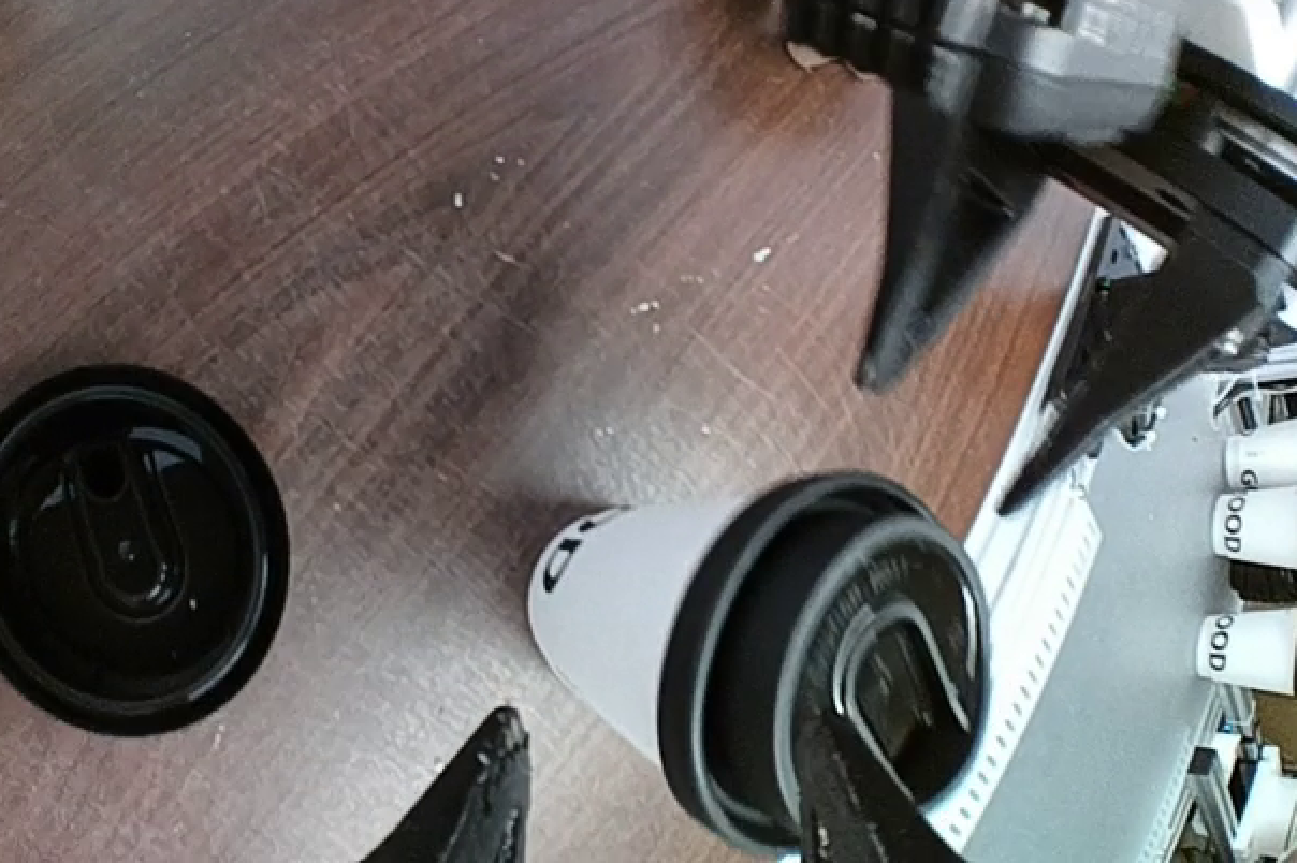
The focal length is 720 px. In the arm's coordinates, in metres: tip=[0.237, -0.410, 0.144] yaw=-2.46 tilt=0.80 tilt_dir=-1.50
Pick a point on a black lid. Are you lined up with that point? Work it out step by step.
Black lid: at (121, 520)
Going straight down, the gripper lands at: (444, 615)
Offset right in the picture ~ -0.095 m
Offset up in the picture ~ 0.023 m
Picture right, in the arm's axes = (cos(yaw), sin(yaw)) = (cos(-2.46), sin(-2.46)) = (-0.777, -0.630)
Picture up, in the arm's axes = (-sin(yaw), cos(yaw)) = (0.630, -0.777)
Move = offset right * picture right + offset up * picture up = -0.095 * (-0.777, -0.630) + 0.023 * (0.630, -0.777) = (0.088, 0.042) m
Target = tip + move = (0.237, -0.410) + (0.088, 0.042) = (0.325, -0.368) m
Distance to move = sqrt(0.088**2 + 0.042**2) = 0.098 m
Lined up (within 0.02 m)? 0.098 >= 0.02, so no
